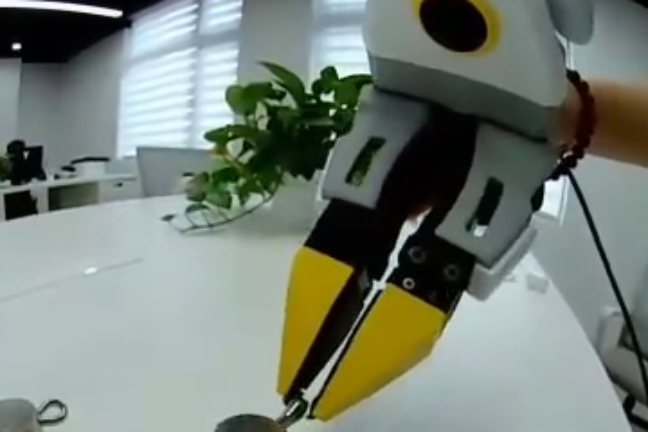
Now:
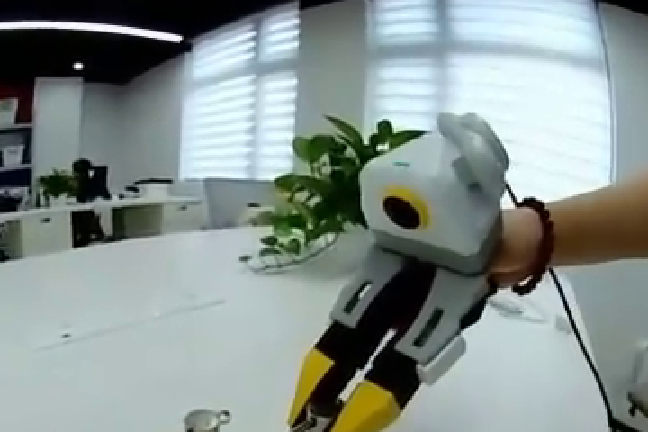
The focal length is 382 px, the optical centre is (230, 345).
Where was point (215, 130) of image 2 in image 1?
[153, 106]
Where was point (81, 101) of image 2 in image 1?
[19, 82]
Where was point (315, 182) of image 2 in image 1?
[251, 131]
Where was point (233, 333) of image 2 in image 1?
[142, 296]
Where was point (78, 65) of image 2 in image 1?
[16, 45]
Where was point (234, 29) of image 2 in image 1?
[176, 2]
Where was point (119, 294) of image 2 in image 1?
[20, 262]
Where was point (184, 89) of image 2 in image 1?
[123, 65]
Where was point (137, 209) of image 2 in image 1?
[73, 189]
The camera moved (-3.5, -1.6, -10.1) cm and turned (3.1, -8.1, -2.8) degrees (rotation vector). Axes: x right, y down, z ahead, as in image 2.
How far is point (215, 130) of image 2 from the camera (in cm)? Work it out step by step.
Same point in image 1: (153, 106)
Lens distortion: too large to triangulate
Depth ≈ 370.4 cm
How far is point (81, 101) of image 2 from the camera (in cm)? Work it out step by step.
Same point in image 1: (19, 82)
Lens distortion: too large to triangulate
Depth ≈ 446.9 cm
